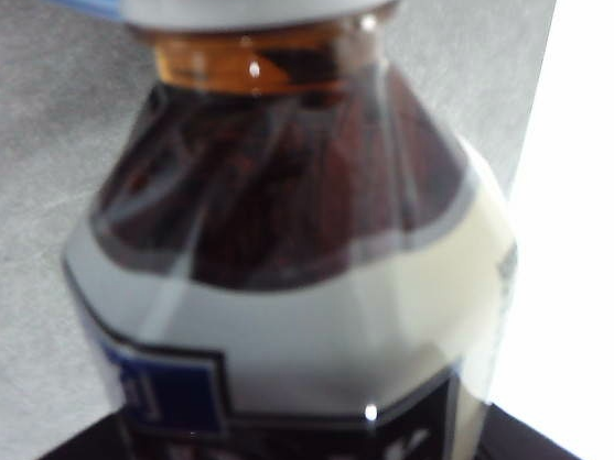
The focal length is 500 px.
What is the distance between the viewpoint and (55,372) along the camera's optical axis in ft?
0.823

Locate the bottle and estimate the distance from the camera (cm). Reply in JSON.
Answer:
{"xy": [297, 281], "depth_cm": 18.8}

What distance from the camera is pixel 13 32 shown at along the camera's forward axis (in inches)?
6.71

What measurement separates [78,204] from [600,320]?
653 mm

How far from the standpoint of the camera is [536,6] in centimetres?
51.0

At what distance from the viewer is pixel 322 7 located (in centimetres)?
25.9

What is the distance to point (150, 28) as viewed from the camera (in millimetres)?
206

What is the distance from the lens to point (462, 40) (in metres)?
0.418

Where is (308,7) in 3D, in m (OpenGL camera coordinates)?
(0.001, 0.114, -0.255)

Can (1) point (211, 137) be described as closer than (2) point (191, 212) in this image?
No

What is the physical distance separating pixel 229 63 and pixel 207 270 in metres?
0.110

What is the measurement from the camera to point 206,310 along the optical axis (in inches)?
5.37

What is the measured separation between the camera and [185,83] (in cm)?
22.4

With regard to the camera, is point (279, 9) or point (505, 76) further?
point (505, 76)

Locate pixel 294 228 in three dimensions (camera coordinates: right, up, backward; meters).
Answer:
(-0.005, 0.001, -0.219)

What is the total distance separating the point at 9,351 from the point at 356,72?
0.771 ft

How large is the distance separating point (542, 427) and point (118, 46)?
724 millimetres

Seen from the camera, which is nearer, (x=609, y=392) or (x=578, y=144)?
(x=578, y=144)
